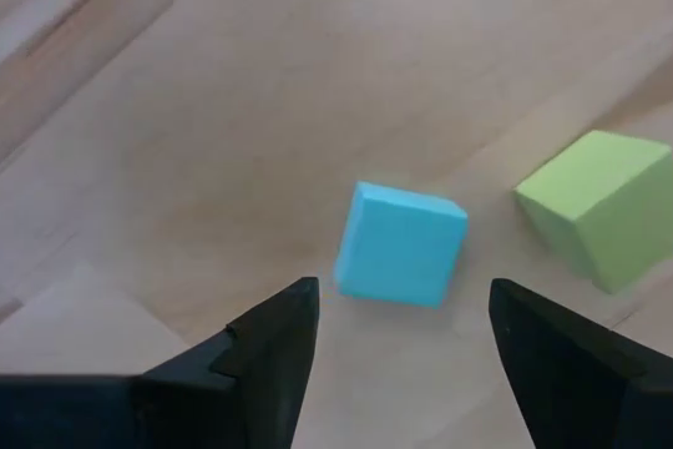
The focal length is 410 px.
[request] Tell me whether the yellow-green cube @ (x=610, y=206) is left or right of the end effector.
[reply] Right.
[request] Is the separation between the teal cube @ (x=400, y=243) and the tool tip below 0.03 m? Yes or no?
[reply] Yes.
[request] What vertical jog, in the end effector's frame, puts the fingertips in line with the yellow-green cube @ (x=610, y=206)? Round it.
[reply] Up: 0.03 m.
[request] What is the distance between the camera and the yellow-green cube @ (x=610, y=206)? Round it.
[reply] 0.09 m.
